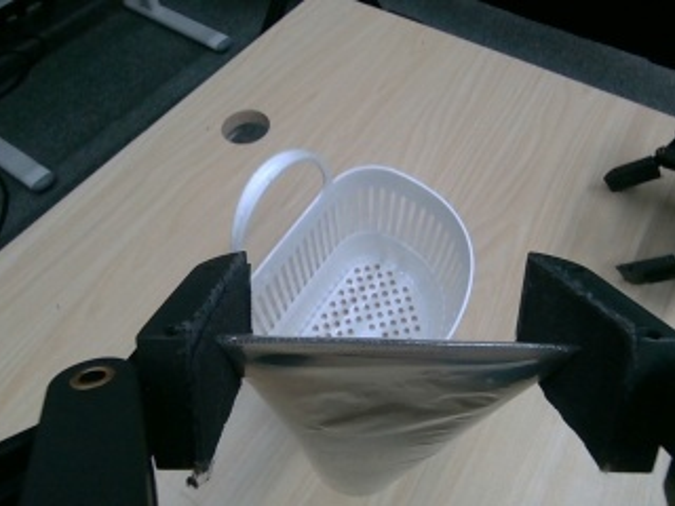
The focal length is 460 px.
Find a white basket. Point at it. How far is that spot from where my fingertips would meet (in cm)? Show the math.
Where the fingertips would meet: at (385, 283), depth ≈ 11.4 cm
White basket: at (363, 275), depth ≈ 37.6 cm
Forward = object depth − fingertip depth = 37.6 − 11.4 = 26.2 cm
Right of the fingertips ≈ 0.5 cm
Down from the fingertips ≈ 1.0 cm
Distance = √(forward² + right² + down²) = √(26.2² + 0.5² + 1.0²) = 26.2 cm
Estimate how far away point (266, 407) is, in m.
0.326
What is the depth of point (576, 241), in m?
0.394
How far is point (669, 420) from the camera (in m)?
0.069
